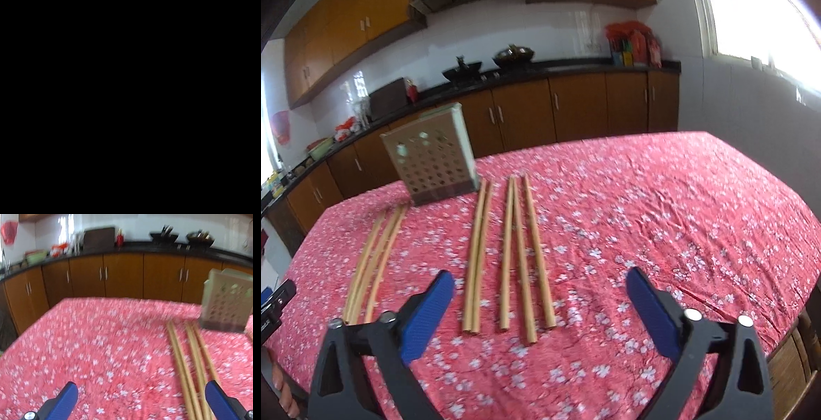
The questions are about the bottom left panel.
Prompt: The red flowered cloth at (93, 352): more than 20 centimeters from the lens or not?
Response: Yes

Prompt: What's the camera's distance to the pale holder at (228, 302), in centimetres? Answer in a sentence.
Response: The range from the camera to the pale holder at (228, 302) is 29 centimeters.

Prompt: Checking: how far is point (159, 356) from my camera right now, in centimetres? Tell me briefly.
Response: Point (159, 356) lies at roughly 25 centimeters from the camera.

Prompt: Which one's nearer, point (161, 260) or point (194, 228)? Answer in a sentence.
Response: In this photo, of point (161, 260) and point (194, 228), the one closer to the camera is point (161, 260).

